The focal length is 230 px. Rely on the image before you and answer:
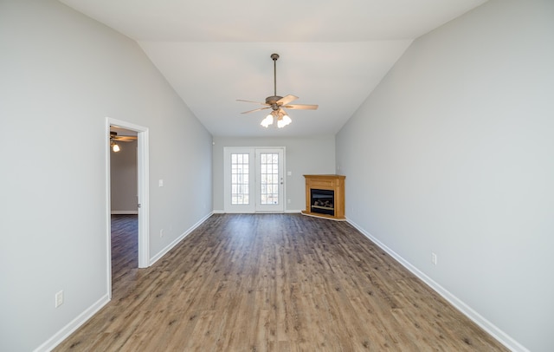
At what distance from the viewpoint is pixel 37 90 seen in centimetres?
179

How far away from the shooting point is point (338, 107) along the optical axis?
17.2 feet

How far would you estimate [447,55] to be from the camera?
8.25ft

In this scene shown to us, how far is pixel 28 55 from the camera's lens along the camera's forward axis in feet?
5.70

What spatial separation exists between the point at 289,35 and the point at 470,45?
73.7 inches

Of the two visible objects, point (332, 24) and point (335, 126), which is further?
point (335, 126)

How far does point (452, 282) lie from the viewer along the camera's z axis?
2.46 meters

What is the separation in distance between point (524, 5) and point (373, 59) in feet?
6.21

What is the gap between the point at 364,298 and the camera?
252 centimetres

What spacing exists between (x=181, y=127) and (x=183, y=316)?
11.5 feet

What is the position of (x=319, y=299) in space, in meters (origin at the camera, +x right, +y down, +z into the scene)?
(0.46, 1.34, 2.50)

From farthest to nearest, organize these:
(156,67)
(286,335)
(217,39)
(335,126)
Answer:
(335,126) > (156,67) > (217,39) > (286,335)

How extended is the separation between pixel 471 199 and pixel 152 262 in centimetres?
408

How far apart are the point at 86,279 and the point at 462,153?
392 centimetres

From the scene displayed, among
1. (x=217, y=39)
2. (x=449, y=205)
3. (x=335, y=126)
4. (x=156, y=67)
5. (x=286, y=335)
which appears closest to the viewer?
(x=286, y=335)

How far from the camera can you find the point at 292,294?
262 cm

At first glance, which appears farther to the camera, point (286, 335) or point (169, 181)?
point (169, 181)

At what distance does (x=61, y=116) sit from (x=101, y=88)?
0.62 m

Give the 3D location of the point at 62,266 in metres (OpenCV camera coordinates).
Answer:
(-1.84, 0.78, 1.99)

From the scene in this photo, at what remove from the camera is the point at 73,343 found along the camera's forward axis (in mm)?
1904

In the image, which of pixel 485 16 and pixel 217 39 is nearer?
pixel 485 16

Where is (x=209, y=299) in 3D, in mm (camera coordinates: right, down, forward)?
(-732, 1347, 2520)

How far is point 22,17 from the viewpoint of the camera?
1704 millimetres
